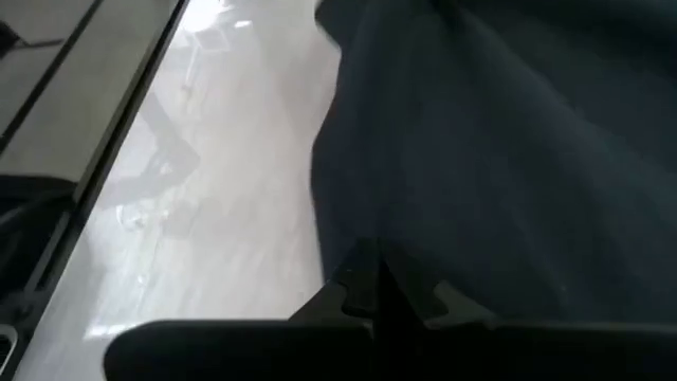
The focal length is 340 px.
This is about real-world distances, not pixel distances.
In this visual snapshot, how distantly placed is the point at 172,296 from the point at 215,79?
0.490 ft

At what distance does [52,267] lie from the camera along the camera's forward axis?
6.66 inches

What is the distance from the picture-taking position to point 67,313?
0.157m

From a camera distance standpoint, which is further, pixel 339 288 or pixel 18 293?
pixel 18 293

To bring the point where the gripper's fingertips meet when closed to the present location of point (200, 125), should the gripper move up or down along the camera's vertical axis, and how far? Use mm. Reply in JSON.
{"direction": "up", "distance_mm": 60}

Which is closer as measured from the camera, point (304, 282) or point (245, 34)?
point (304, 282)

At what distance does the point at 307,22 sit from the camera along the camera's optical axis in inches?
10.31

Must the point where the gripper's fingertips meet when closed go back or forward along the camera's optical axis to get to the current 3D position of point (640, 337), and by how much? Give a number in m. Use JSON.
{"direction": "back", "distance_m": 0.075}

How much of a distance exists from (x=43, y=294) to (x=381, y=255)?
0.564ft

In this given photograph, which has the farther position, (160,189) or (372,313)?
(160,189)

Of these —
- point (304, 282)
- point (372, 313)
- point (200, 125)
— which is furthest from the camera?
point (200, 125)

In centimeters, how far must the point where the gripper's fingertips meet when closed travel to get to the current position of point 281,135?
11.4

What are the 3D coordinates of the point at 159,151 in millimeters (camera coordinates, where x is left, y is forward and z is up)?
(107, 202, 24)

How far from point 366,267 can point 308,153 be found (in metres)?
0.120

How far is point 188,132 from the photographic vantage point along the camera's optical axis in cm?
20.7

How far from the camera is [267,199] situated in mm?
176

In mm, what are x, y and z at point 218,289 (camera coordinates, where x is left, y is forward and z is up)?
(54, 152, -43)

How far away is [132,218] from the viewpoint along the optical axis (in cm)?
17.8

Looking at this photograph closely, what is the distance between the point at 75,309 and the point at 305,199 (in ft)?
0.386

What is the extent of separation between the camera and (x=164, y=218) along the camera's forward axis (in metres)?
0.175

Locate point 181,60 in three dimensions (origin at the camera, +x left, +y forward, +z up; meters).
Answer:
(0.118, 0.253, 0.098)

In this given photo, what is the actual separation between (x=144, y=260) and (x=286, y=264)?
2.75 inches

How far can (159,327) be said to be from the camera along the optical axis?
34mm

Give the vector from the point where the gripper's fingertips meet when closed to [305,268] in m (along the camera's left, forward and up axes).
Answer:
(0.026, 0.046, -0.016)

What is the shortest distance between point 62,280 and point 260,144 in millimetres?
120

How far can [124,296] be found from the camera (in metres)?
0.155

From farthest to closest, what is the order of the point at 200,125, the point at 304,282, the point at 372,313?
the point at 200,125 > the point at 304,282 > the point at 372,313
